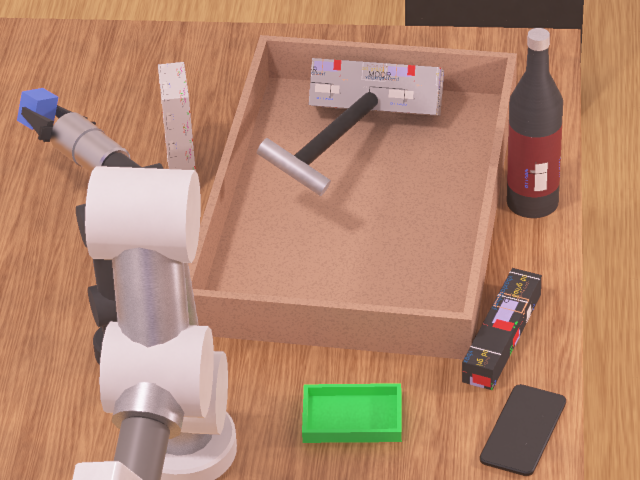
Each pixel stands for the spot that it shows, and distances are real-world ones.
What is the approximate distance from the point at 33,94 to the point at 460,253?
26.05 inches

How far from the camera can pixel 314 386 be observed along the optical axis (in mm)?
3000

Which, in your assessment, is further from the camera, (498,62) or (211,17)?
(211,17)

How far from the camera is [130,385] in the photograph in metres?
2.554

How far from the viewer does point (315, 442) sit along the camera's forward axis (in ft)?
9.674

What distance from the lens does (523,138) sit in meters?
3.181

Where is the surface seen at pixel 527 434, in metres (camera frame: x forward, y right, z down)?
(2.936, 0.270, 0.253)

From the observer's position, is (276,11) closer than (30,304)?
No

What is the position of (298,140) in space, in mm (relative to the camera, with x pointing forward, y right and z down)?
(3422, -33, -151)

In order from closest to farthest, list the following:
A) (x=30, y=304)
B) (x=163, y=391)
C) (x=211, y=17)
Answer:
(x=163, y=391) → (x=30, y=304) → (x=211, y=17)

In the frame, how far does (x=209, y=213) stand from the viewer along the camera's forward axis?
318.9cm

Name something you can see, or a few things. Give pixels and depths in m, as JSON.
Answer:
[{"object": "block", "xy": [38, 104], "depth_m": 3.265}]

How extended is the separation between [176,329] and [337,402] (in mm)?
485

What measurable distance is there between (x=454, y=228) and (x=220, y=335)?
0.394 meters

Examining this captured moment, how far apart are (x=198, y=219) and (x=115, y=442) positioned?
470 mm

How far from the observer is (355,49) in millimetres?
3480

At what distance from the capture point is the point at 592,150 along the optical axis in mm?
4620

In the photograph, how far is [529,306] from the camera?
3097 mm
